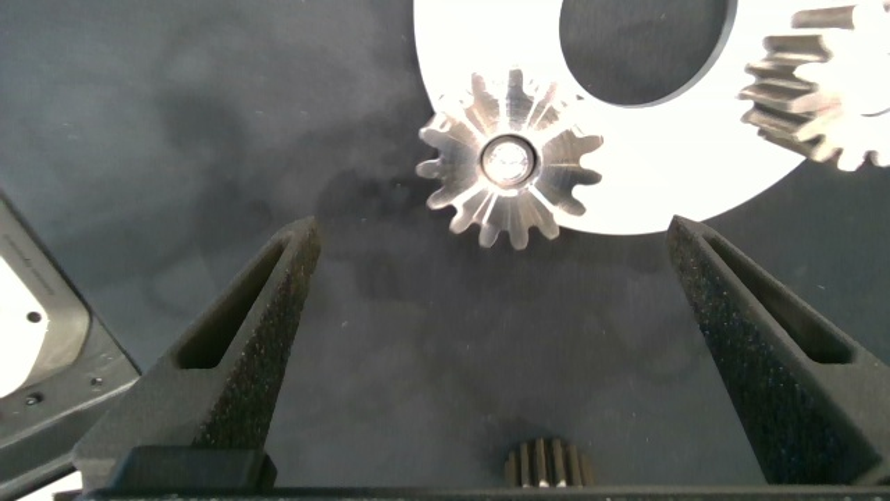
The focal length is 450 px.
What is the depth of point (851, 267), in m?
0.165
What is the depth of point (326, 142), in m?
0.164
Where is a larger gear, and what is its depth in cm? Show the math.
Location: (511, 145)
Endpoints: (452, 105), (562, 212)
Apparent size = √((562 − 452)² + (212 − 105)²) = 153 px
Actual size ≈ 3.9 cm
Distance = focal length × actual size ÷ apparent size = 450 × 3.9 ÷ 153 = 11.5 cm
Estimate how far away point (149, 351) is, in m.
0.216
